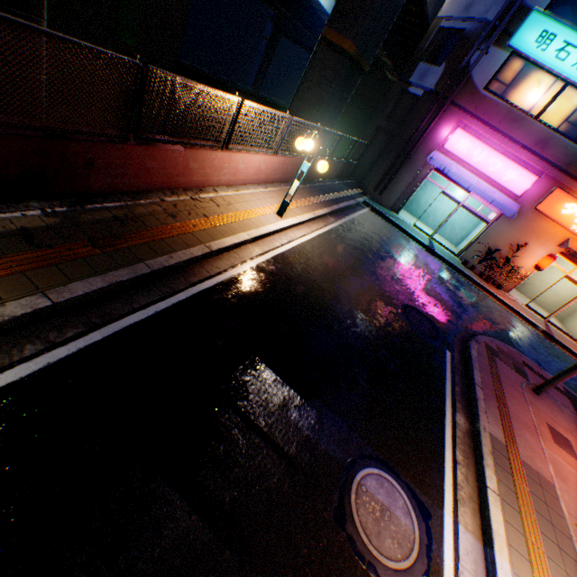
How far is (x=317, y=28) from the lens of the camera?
4109 cm

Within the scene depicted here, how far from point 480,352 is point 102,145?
33.9 feet

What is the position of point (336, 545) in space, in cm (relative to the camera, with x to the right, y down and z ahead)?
(53, 285, 319)

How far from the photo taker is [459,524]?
4137 millimetres

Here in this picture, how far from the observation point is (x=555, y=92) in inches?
513

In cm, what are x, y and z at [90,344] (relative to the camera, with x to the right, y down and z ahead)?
(-239, 68, 349)

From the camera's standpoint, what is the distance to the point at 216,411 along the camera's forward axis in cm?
364

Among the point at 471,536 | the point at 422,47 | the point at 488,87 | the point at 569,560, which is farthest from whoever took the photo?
the point at 422,47

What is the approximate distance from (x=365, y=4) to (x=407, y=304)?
11.5 m

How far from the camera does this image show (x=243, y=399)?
3936 millimetres

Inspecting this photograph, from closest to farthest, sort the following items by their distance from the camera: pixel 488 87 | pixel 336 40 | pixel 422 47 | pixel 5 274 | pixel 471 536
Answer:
pixel 5 274
pixel 471 536
pixel 336 40
pixel 488 87
pixel 422 47

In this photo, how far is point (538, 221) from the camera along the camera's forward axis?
47.6 feet

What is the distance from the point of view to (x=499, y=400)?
6.89 meters

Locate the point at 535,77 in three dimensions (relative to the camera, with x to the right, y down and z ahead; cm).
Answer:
(1124, -964, 1316)

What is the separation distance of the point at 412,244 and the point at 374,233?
310 cm

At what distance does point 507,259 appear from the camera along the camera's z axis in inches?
587

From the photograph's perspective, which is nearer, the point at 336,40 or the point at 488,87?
the point at 336,40

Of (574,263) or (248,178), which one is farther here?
(574,263)

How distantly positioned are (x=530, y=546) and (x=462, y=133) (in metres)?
16.4

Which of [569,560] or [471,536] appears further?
[569,560]

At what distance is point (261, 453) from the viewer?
3.52 meters

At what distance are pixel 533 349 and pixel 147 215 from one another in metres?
14.8

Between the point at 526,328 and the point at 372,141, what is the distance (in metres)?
13.6
